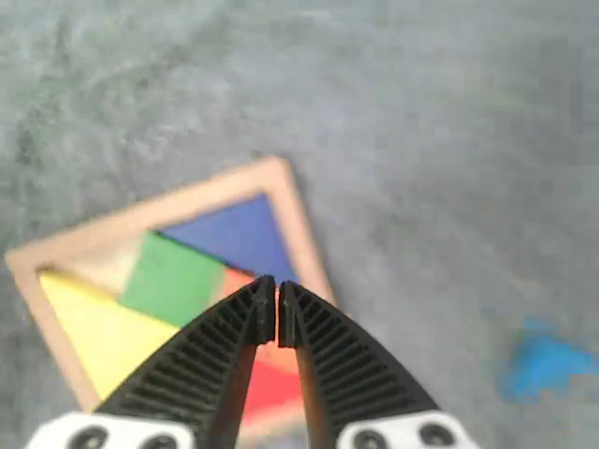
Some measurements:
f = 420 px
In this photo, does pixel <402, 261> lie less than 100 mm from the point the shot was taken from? no
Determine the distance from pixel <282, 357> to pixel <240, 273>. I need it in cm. approximately 4.4 cm
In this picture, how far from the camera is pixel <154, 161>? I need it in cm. approximately 17.5 cm
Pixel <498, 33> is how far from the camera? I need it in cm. approximately 17.2 cm
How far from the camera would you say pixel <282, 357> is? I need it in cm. approximately 18.9 cm
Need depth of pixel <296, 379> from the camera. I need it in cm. approximately 19.2 cm
